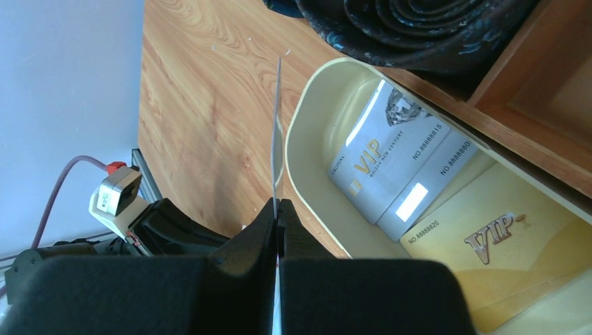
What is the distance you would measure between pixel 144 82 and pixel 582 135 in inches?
26.21

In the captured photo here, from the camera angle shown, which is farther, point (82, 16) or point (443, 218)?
point (82, 16)

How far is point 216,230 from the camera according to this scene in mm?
439

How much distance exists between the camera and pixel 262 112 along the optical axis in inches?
12.09

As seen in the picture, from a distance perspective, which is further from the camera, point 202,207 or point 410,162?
point 202,207

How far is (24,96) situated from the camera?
1.839ft

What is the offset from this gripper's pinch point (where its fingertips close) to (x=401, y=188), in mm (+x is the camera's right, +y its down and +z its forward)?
(74, -5, 39)

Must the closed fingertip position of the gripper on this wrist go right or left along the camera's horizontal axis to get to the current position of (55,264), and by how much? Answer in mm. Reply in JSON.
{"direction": "left", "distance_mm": 21}

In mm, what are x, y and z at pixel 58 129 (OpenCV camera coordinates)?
(-496, -77, 630)

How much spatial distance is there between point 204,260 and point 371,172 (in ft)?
0.593

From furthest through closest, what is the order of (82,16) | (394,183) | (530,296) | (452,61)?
(82,16)
(394,183)
(530,296)
(452,61)

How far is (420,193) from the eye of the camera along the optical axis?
7.04 inches

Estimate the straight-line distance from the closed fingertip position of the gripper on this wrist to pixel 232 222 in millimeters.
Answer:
261

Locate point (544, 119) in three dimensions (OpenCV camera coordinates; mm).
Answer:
(114, -21, 135)

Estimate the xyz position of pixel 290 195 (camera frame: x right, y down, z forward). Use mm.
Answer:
(-3, 29, 292)

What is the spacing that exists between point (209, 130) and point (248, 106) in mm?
106

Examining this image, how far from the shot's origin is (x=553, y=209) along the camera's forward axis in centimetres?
13.2

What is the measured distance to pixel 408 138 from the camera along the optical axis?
0.179 m

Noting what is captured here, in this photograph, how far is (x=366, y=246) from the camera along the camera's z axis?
0.195m

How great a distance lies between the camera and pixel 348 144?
215mm

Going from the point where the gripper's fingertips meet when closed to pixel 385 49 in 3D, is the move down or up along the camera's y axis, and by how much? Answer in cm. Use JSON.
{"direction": "up", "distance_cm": 7.0}

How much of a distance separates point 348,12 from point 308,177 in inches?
4.57

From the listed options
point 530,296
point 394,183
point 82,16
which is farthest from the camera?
point 82,16

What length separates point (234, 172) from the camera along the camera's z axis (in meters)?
0.369

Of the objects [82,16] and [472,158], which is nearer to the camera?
[472,158]

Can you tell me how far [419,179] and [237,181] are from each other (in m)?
0.239

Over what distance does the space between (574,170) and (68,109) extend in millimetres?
769
